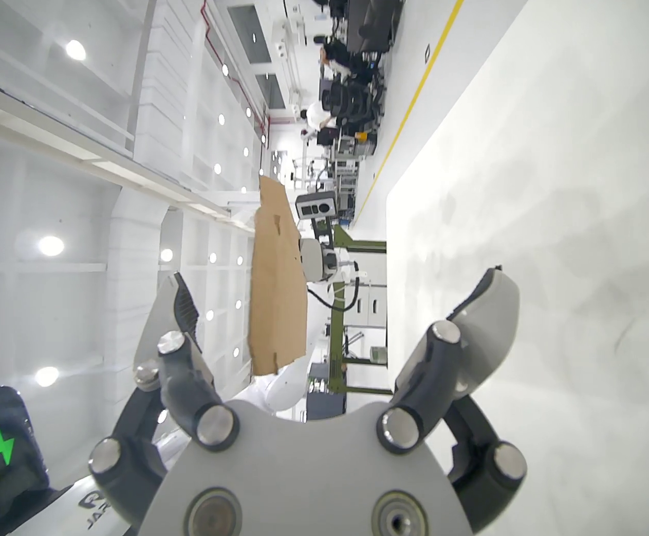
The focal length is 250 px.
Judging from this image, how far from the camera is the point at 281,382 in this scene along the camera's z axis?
1.776 feet

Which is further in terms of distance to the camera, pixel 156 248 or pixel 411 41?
pixel 156 248

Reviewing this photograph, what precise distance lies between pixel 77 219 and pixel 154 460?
484.3 cm

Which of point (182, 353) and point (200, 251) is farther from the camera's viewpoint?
point (200, 251)

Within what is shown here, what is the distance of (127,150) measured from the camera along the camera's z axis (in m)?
3.62

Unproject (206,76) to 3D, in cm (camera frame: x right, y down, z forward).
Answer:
(-260.6, -419.7, 488.9)

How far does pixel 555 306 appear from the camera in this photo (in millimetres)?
189

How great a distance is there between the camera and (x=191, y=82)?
438.3 centimetres

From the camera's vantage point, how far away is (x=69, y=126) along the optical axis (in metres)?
2.47

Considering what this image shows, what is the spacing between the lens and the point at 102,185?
3560mm

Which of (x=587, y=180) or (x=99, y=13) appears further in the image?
(x=99, y=13)

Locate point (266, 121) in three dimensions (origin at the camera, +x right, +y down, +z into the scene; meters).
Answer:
(-1.584, -4.011, 6.323)

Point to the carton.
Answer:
(277, 285)

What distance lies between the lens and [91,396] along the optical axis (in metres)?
3.48

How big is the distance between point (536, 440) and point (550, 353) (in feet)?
0.27

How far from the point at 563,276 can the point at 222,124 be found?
23.234 ft

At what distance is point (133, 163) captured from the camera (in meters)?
3.37

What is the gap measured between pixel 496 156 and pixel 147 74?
18.441 ft
